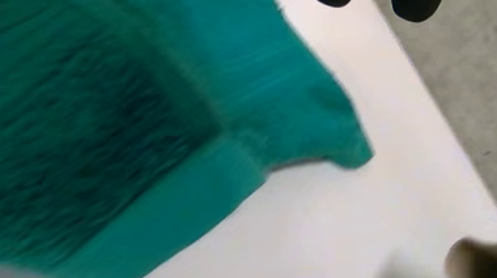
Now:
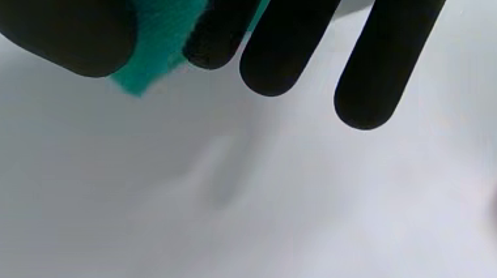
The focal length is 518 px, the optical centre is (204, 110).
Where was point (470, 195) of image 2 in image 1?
out of view
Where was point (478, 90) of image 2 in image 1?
out of view
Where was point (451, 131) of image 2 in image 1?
out of view
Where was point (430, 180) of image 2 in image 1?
out of view
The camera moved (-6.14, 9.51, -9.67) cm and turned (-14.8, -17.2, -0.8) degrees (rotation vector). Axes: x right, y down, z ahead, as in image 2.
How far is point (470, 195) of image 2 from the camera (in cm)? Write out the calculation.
Same point in image 1: out of view, so can't triangulate
Depth by eye ≈ 26.8 cm
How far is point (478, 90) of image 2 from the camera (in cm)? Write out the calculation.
Same point in image 1: out of view, so can't triangulate
Depth by eye ≈ 29.3 cm
